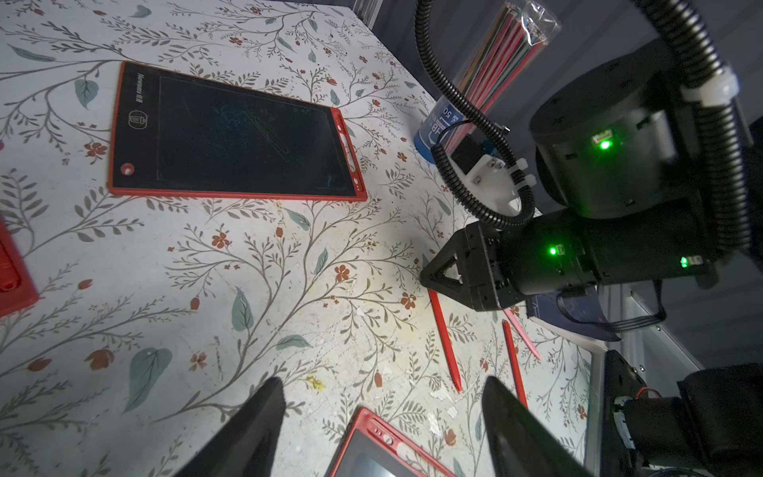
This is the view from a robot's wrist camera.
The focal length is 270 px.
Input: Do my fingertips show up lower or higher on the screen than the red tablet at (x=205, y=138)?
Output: Lower
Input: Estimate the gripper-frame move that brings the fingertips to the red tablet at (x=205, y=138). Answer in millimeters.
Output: 166 mm to the left, 53 mm up and 203 mm forward
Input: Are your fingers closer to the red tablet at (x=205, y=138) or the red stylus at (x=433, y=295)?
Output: The red stylus
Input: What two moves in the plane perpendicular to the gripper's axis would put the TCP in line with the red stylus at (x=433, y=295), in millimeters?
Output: 57 mm to the right and 97 mm down
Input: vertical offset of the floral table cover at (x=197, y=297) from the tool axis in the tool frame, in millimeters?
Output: 36 mm down
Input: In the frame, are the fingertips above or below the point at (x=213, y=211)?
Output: Below
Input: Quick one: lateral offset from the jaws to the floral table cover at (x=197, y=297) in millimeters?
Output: 133 mm to the left
